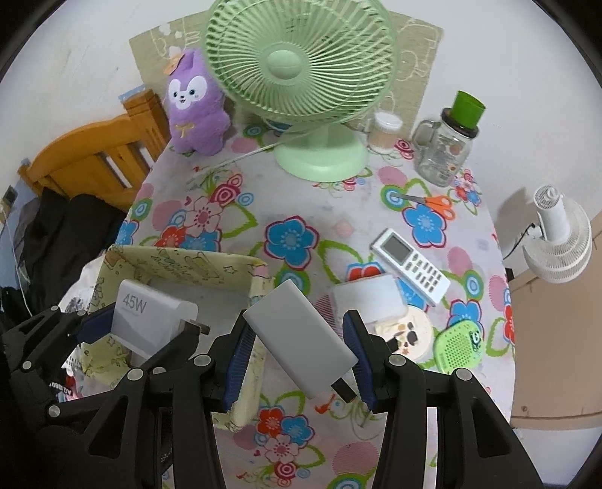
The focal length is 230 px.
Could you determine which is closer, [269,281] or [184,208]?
[269,281]

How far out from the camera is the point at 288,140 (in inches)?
14.61

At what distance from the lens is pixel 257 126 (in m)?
0.442

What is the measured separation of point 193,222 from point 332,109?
0.258m

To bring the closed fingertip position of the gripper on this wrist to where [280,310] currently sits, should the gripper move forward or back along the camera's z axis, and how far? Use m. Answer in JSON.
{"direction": "back", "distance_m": 0.039}

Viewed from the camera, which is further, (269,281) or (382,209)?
(382,209)

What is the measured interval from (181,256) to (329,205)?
22.7cm

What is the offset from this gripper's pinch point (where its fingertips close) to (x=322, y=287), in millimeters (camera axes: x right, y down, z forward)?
(28, 1, 161)

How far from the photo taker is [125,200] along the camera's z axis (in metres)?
0.650

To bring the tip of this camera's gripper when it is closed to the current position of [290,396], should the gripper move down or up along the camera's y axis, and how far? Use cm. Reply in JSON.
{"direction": "down", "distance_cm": 12.4}

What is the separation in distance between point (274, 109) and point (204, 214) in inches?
7.63

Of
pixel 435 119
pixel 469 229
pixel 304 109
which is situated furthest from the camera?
pixel 435 119

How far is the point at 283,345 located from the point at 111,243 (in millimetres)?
860

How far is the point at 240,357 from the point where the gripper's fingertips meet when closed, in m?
0.050

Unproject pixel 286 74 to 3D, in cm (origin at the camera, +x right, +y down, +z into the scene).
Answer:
(-1.3, -17.7, 17.3)

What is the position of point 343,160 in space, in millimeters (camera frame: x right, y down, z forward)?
(75, -165, 365)

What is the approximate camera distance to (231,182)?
0.369 metres

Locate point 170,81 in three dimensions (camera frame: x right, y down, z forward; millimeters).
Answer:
(-239, -327, 287)

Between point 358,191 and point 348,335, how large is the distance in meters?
0.303

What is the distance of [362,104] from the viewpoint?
21.5cm

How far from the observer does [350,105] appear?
0.695 ft

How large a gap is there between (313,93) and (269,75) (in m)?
0.048

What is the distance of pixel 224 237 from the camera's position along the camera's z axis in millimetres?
322

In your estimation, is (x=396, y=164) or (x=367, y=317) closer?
(x=367, y=317)

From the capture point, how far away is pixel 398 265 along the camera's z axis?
0.929ft

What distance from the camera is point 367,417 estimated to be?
8.62 inches

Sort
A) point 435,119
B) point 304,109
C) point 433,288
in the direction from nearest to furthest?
point 304,109 → point 433,288 → point 435,119
